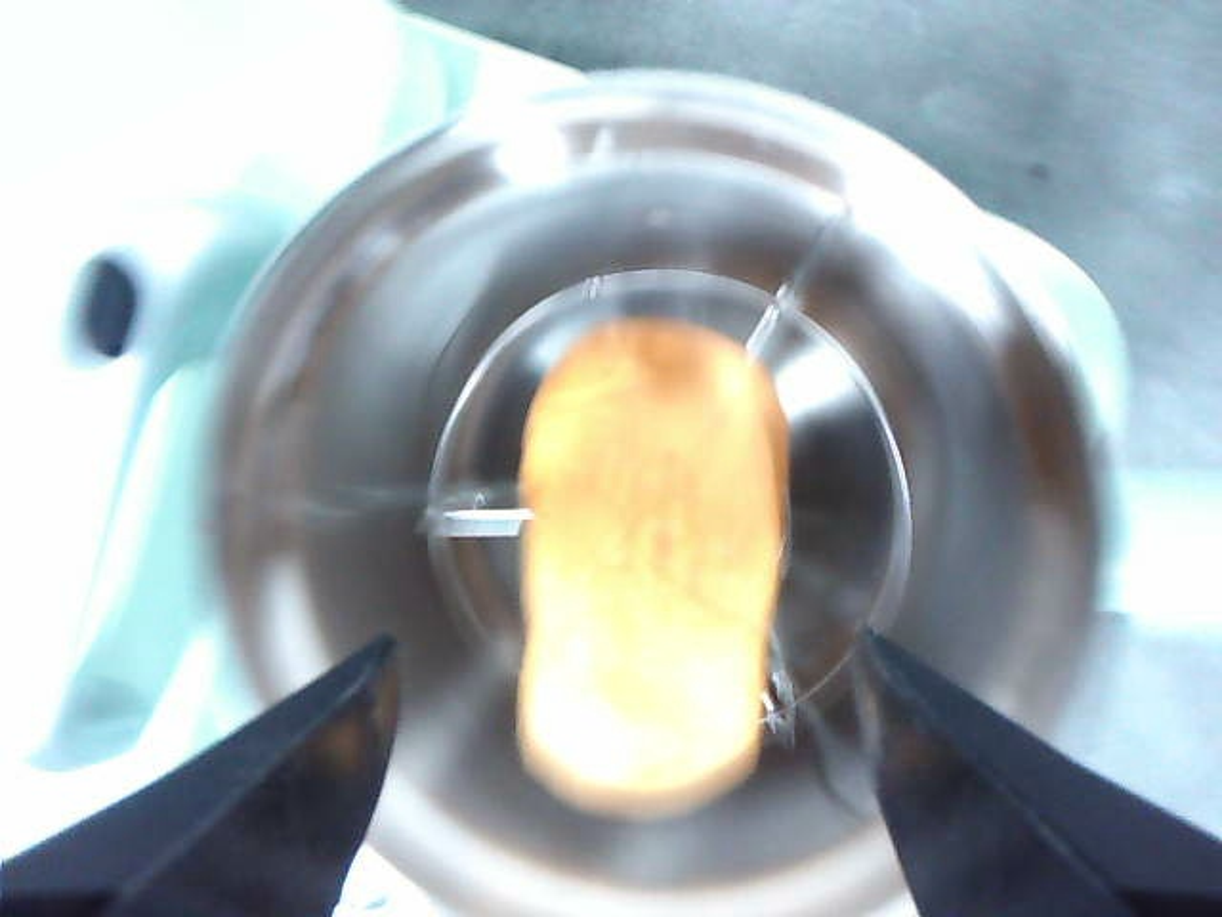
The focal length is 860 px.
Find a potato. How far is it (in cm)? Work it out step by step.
Pixel: (655, 440)
Opposite edges: (521, 567), (779, 569)
Size in pixels = √((779 − 521)² + (569 − 567)²) = 258 px
Actual size ≈ 4.7 cm
Distance = focal length × actual size / size in pixels = 860 × 4.7 / 258 = 15.7 cm
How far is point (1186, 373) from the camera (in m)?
0.256
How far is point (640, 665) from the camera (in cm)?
15.5
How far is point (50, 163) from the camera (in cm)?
20.4
